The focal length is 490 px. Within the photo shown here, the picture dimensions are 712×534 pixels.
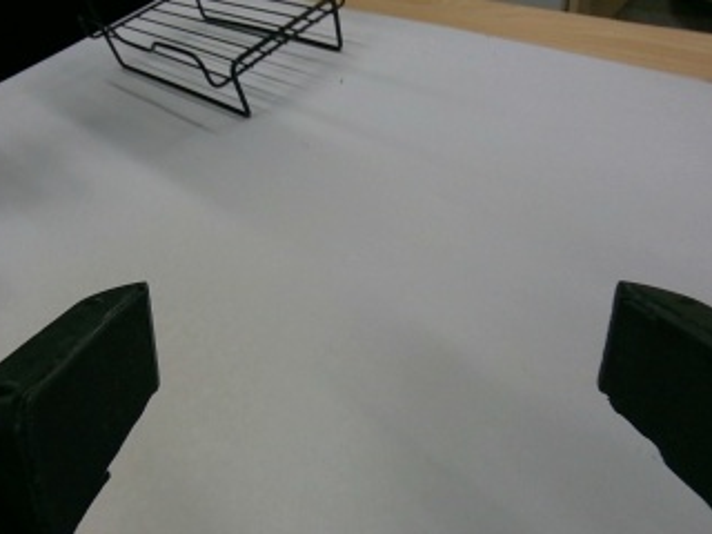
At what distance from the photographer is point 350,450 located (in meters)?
0.189

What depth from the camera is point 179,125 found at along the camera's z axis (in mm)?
369

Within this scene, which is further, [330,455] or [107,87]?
[107,87]

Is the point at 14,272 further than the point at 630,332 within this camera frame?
Yes

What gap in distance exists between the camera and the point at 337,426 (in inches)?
7.72

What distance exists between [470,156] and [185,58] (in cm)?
30.5

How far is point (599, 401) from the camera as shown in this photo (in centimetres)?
18.8

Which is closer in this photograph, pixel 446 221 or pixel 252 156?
pixel 446 221

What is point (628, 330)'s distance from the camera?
0.287ft

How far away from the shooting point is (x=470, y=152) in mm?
294

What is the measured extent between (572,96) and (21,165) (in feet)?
1.344

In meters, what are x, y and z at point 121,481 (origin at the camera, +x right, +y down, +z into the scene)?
(-0.096, 0.088, 0.193)

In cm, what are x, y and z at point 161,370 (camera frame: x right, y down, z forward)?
(-9.2, 4.9, 22.4)

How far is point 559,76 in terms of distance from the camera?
32.9 centimetres

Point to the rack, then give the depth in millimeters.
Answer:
(216,43), 456 millimeters

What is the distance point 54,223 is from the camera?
1.028 feet

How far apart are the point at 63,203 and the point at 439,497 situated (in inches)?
12.07

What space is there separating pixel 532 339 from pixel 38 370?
0.189 m
